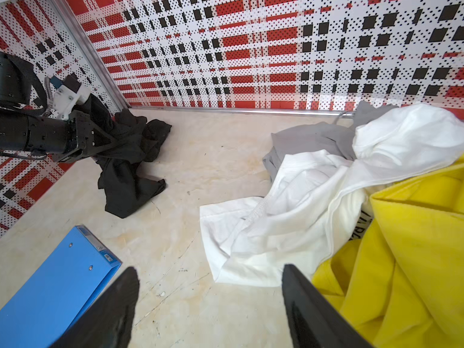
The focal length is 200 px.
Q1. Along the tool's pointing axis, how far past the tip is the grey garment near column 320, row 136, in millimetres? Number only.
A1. 342

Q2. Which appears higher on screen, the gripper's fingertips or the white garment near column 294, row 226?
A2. The white garment near column 294, row 226.

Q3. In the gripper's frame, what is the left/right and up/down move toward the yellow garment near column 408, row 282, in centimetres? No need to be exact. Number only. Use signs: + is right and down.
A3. (18, 9)

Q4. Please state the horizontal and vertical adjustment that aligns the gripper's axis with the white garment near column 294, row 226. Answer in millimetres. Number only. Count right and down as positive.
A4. (99, 81)

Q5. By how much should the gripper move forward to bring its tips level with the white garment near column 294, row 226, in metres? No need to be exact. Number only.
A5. 0.12

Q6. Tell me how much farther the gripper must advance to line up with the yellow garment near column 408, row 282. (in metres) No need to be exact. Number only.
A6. 0.06

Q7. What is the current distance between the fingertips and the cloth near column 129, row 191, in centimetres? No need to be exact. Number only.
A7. 38

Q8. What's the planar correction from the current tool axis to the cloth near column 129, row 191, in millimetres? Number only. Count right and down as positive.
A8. (-173, 157)

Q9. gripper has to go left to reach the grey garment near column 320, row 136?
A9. No.

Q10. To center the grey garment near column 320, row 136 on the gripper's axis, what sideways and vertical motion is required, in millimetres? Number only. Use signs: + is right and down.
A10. (233, 58)

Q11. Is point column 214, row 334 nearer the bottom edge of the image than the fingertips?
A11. Yes.

